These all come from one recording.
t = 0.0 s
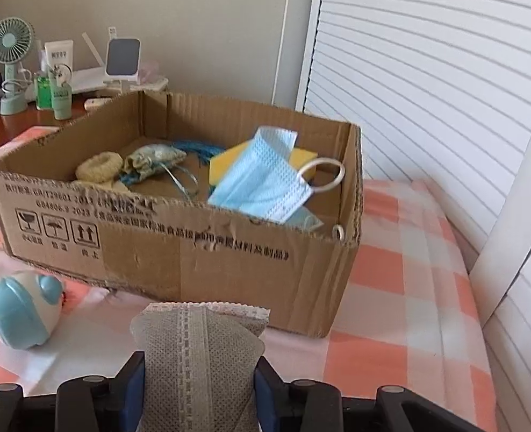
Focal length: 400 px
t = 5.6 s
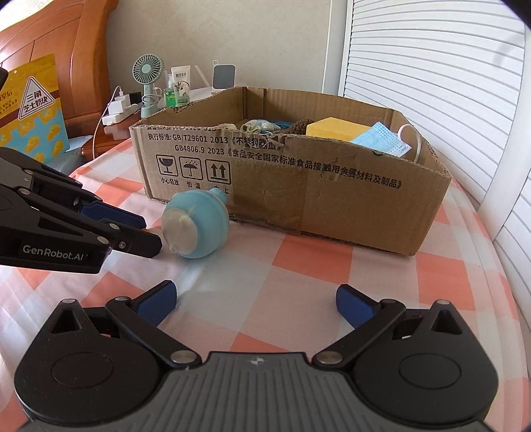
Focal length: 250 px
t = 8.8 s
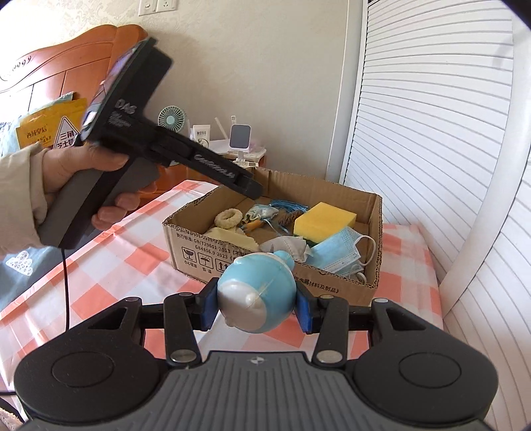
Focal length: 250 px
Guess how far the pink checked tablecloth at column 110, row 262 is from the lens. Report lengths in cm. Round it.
32

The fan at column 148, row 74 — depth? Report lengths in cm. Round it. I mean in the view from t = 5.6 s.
59

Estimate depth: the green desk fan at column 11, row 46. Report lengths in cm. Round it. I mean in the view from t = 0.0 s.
64

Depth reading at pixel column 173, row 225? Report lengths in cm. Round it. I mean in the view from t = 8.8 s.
28

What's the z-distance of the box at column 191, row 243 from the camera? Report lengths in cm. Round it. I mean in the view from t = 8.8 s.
27

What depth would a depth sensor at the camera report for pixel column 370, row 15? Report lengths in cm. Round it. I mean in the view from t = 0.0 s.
63

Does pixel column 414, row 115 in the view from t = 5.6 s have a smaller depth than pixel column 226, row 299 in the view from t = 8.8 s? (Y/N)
N.

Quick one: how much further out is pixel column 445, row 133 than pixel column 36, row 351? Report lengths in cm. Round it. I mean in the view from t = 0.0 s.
26

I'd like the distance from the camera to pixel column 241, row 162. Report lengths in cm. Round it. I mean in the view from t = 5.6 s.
17

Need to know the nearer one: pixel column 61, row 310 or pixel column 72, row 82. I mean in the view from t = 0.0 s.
pixel column 61, row 310

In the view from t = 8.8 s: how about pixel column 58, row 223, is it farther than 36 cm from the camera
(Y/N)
N.

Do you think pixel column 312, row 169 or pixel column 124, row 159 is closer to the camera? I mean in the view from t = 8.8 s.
pixel column 124, row 159

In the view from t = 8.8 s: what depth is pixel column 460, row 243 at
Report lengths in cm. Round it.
31

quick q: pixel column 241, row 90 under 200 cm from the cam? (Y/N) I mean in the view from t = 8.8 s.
Y.

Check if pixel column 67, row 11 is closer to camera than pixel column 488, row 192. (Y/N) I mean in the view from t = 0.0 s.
N.

